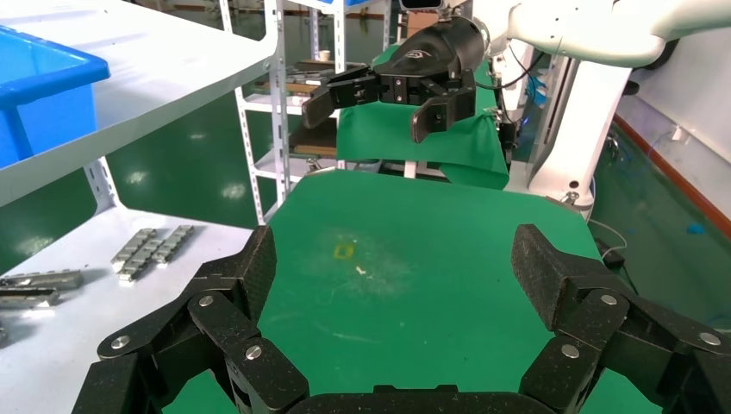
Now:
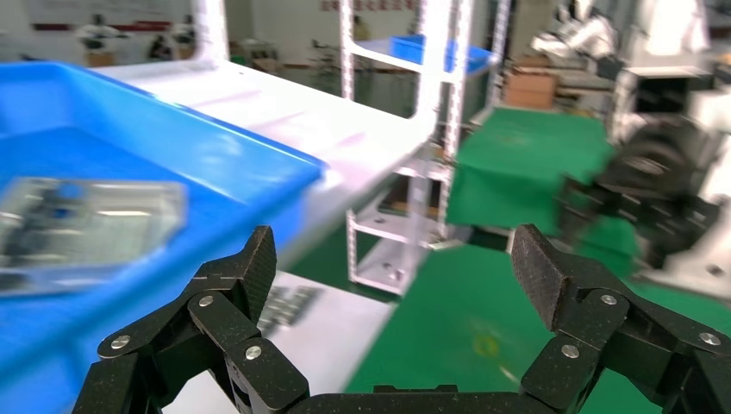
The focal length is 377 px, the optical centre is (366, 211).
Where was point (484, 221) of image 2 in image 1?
[375, 156]
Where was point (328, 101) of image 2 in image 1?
[168, 24]
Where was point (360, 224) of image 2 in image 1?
[261, 169]
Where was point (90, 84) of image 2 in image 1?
out of view
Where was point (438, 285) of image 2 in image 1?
[307, 205]
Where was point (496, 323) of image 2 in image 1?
[356, 232]
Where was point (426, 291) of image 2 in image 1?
[294, 211]
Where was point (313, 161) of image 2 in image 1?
[93, 59]
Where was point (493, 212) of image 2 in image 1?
[382, 144]
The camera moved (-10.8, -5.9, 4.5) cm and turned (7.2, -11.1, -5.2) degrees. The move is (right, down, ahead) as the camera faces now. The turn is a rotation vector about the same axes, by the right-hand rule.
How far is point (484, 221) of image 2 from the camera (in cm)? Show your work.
Same point in image 1: (375, 156)
Lens distortion: small
Without the rotation = (375, 156) rotated by (-7.2, 11.1, 5.2) degrees = (452, 207)
Parallax in x = 452 - 484 = -32 px
Pixels from centre = 452 - 366 = 86 px
Depth = (focal length × move right - pixels from centre × move ahead) / parallax = (377 × (-10.8) - 86 × 4.5) / (-32) = (-4071.6 - 387) / (-32) = -4458.6 / (-32) = 139.3 cm
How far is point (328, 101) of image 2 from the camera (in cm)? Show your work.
Same point in image 1: (168, 24)
Lens distortion: small
Without the rotation = (168, 24) rotated by (-7.2, 11.1, 5.2) degrees = (274, 79)
Parallax in x = 274 - 328 = -54 px
Pixels from centre = 274 - 366 = -92 px
Depth = (focal length × move right - pixels from centre × move ahead) / parallax = (377 × (-10.8) - (-92) × 4.5) / (-54) = (-4071.6 - (-414)) / (-54) = -3657.6 / (-54) = 67.7 cm
